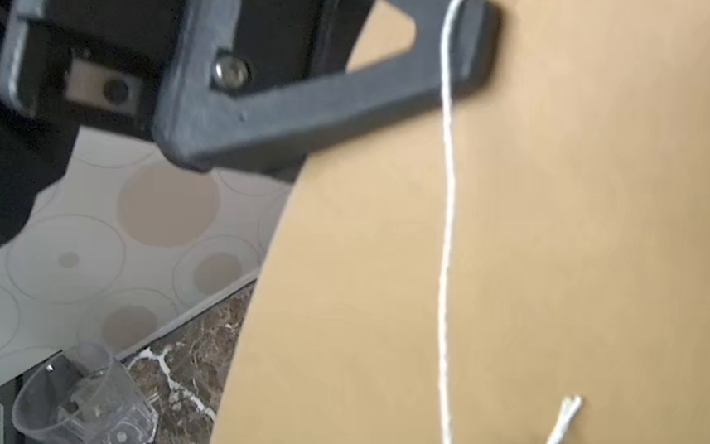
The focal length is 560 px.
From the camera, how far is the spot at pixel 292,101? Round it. About 13 centimeters.
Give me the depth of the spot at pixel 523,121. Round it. About 10 centimeters.
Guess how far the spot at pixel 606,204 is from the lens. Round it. About 9 centimeters.
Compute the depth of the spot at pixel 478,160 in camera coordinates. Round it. About 11 centimeters.
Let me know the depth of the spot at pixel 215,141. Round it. About 14 centimeters.
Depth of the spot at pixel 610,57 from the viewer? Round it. About 9 centimeters.
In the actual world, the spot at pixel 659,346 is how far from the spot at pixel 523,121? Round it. About 4 centimeters.
